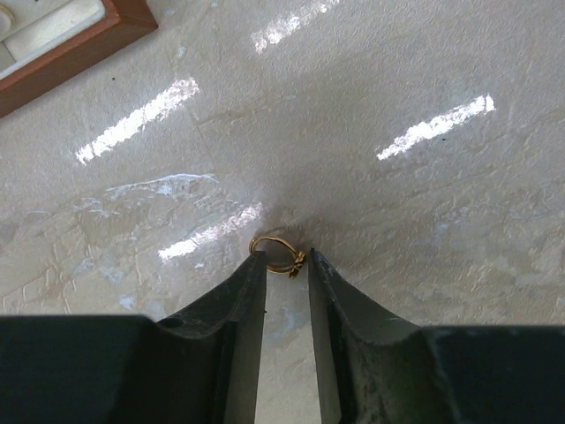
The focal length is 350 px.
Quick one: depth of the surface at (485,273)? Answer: Approximately 14.5 cm.
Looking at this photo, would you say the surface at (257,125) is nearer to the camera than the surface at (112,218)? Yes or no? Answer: Yes.
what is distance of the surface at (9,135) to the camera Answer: Approximately 14.4 cm.
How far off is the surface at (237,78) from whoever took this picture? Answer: Approximately 12.5 cm.
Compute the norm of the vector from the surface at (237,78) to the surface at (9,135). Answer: Approximately 10.2 cm.
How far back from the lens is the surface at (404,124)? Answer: Approximately 12.5 cm.
